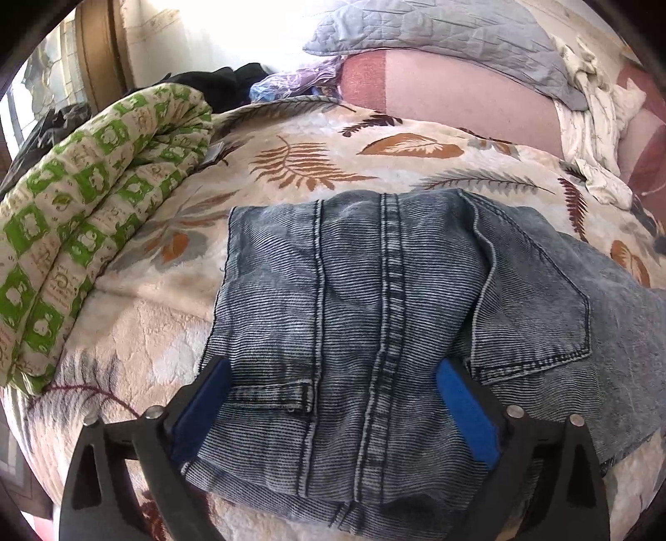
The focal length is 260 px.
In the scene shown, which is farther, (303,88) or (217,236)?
(303,88)

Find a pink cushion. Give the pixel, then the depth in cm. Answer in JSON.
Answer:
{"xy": [458, 96], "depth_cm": 36.3}

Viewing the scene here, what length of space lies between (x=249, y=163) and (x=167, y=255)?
0.18 m

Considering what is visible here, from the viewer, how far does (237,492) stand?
0.263ft

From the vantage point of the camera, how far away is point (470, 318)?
10.3 cm

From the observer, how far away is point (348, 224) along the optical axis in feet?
0.41

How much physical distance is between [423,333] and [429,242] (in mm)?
43

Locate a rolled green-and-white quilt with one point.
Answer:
(83,207)

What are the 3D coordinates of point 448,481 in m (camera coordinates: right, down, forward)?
(0.046, 0.077, 0.071)

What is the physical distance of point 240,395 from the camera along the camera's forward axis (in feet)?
0.32

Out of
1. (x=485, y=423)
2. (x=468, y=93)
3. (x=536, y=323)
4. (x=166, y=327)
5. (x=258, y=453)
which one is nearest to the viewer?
(x=485, y=423)

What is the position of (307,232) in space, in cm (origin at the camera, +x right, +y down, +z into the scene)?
(-1.2, -2.7, 12.7)

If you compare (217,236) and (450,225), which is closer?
(450,225)

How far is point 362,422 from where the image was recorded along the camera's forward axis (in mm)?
87

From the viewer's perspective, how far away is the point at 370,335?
0.10 m

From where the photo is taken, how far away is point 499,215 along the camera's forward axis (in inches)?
5.29

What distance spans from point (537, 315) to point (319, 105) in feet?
1.58

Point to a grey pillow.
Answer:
(437, 37)

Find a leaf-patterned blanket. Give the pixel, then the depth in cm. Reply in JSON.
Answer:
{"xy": [158, 333], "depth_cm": 13.6}

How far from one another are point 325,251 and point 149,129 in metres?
0.30

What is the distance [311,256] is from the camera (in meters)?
0.12
